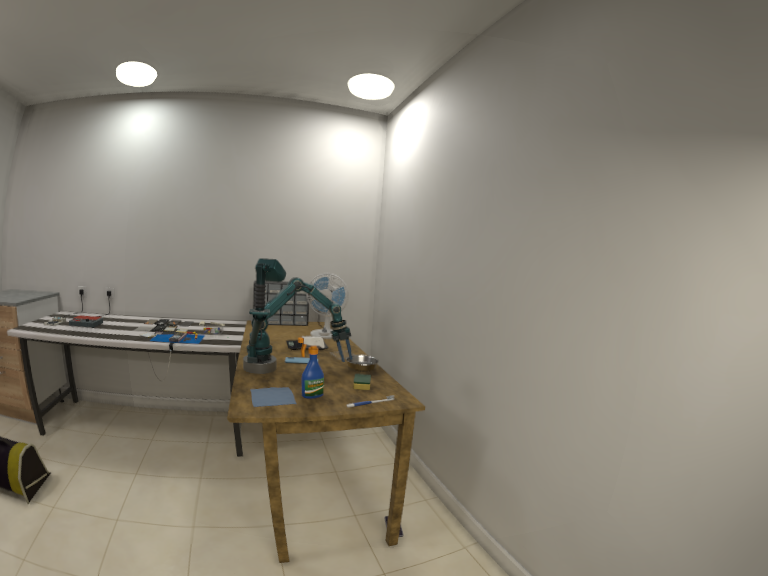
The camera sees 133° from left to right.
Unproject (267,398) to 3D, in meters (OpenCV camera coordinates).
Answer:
(-0.404, 0.383, 1.055)

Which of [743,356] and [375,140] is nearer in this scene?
[743,356]

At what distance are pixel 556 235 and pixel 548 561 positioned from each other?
1.200 meters

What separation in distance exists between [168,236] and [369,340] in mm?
1783

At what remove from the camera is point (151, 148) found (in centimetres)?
189.7

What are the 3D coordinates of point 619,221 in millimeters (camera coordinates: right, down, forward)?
(674, -190, 766)

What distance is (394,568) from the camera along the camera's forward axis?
3.396ft

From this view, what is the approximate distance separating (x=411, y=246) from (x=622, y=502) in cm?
175.0

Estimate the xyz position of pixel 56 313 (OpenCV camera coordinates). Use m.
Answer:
(-2.473, 0.193, 1.614)

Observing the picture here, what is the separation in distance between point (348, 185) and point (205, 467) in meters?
2.221

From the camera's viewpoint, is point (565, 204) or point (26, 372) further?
point (26, 372)

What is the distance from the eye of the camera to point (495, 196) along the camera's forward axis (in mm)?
1306

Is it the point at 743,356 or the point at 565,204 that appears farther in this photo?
the point at 565,204

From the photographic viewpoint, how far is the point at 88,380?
6.043 feet

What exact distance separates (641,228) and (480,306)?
0.786 m

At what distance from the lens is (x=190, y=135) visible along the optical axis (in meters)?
2.000

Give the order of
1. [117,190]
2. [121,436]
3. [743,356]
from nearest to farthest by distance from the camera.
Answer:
[743,356]
[121,436]
[117,190]

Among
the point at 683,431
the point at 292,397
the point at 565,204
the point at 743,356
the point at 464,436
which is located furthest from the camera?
the point at 464,436

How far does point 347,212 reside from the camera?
8.239 ft

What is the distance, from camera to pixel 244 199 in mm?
2219

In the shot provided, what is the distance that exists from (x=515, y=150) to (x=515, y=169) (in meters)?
0.082

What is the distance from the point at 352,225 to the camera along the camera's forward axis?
8.323 feet

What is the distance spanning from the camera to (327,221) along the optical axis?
96.96 inches
